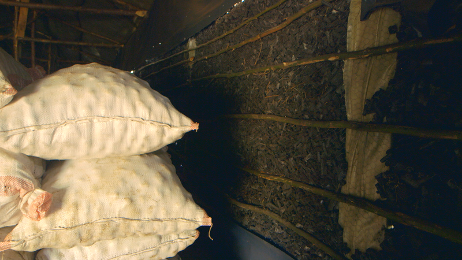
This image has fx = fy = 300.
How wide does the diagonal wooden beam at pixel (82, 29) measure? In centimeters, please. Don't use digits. Five centimetres
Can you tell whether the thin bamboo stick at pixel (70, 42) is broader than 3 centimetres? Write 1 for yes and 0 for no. 1
